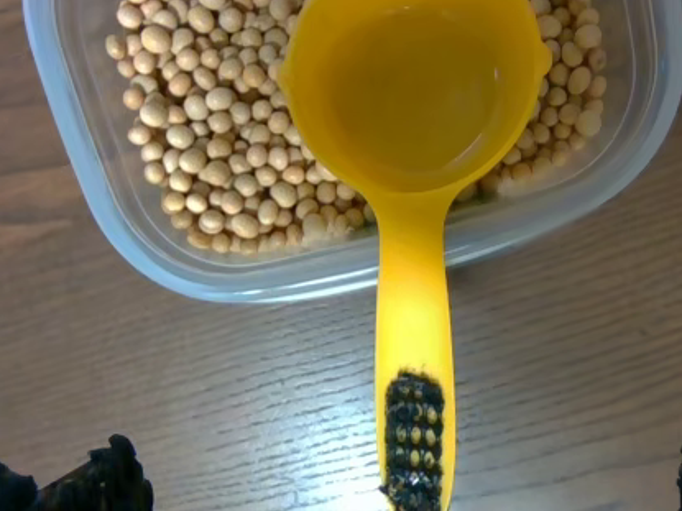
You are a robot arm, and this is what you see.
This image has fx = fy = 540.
Is the gap between the fingertips and the empty yellow scoop near (411, 94) smaller than 210 millimetres? Yes or no?

yes

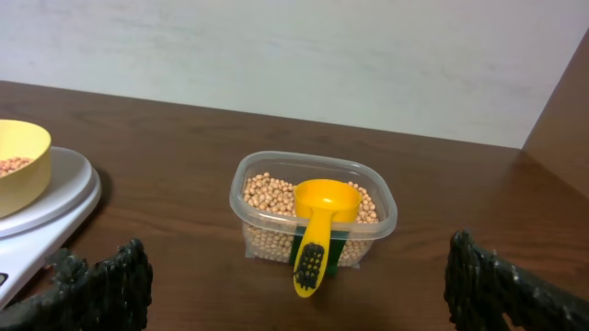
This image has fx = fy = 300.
Is the gap between the fingertips and the bowl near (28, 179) smaller than 600 millimetres? Yes or no?

yes

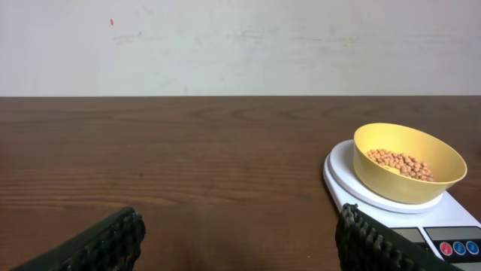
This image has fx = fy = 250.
Is the gap between the fingertips and the pale yellow bowl near (398, 189) smaller than 100 millimetres? Yes or no?

no

